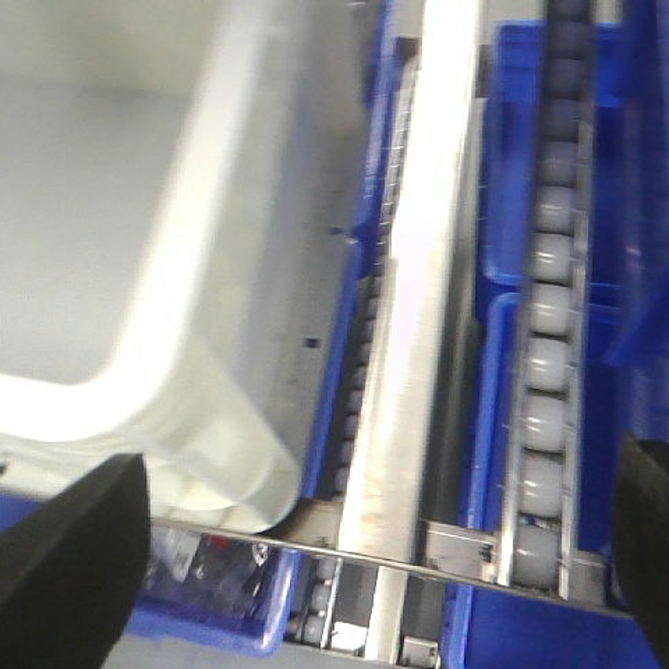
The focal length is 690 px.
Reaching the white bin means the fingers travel 0.153 meters to the left, 0.008 meters up and 0.352 meters forward.
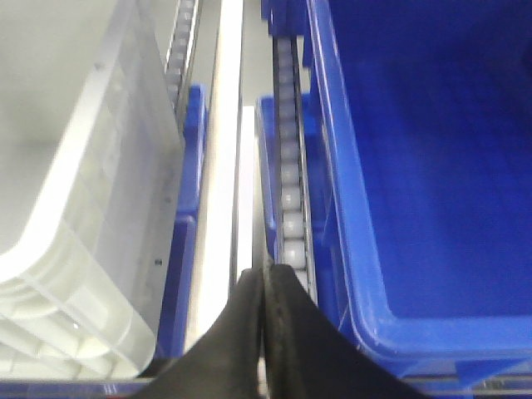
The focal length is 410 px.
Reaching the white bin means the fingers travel 0.097 meters to the left, 0.009 meters up and 0.128 meters forward.
